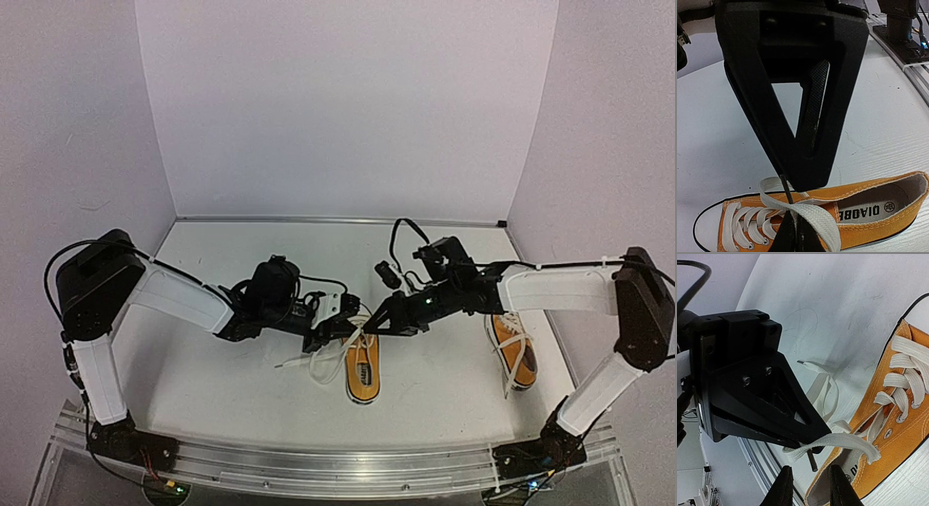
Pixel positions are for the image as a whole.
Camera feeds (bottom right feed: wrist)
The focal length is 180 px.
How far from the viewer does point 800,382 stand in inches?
11.51

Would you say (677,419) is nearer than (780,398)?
Yes

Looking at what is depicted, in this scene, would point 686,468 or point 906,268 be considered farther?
point 686,468

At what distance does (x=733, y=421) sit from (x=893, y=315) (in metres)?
0.195

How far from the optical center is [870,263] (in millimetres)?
206

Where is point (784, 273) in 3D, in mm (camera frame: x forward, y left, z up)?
(367, 44, 246)

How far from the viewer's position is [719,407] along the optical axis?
0.108 metres

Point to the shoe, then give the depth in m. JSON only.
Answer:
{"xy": [920, 406], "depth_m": 0.122}

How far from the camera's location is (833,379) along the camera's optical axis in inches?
9.52

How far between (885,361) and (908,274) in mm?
123

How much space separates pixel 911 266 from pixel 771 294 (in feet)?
1.059

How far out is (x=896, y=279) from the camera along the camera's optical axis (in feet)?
0.587

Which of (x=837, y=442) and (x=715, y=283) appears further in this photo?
(x=715, y=283)

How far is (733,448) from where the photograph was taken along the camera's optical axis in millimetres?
473

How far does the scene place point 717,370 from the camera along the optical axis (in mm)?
105

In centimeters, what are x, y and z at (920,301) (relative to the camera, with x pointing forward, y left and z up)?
(12.4, -10.1, 6.8)

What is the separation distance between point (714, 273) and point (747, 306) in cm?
18.6

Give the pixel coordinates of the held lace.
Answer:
(852, 440)

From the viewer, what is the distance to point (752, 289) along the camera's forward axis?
0.493m
